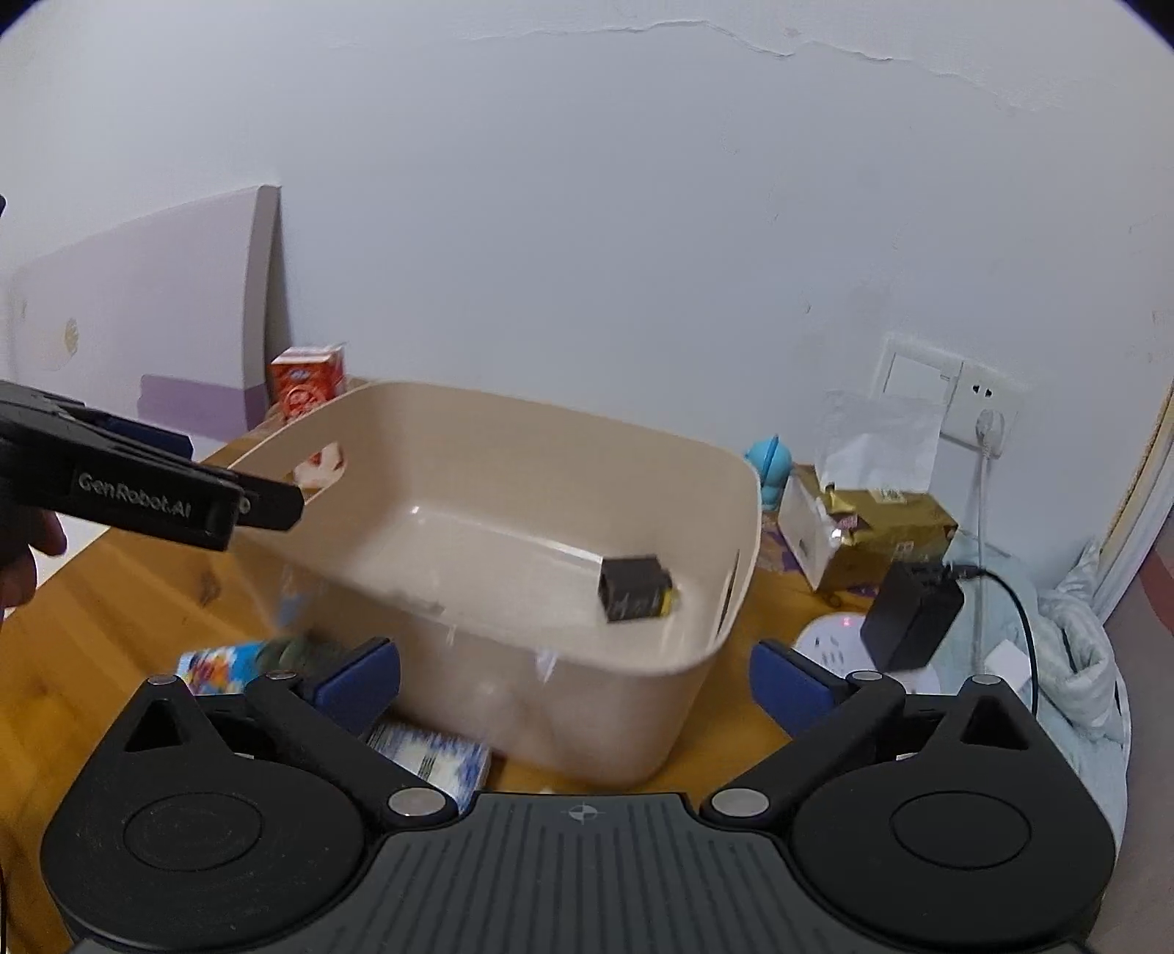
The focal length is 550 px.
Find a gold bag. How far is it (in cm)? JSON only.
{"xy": [874, 536], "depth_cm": 36.8}
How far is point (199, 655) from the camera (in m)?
0.273
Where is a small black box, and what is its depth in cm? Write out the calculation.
Pixel: (635, 588)
Edges: (597, 591), (672, 587)
Apparent size = √((672 − 597)² + (591 − 587)²) = 75 px
Real size ≈ 5.0 cm
Depth = focal length × real size / apparent size = 550 × 5.0 / 75 = 36.7 cm
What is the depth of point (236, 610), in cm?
33.6
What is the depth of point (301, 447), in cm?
33.2
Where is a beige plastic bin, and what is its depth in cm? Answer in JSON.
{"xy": [558, 419], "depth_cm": 37.0}
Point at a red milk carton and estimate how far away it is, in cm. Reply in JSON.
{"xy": [309, 382], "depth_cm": 40.6}
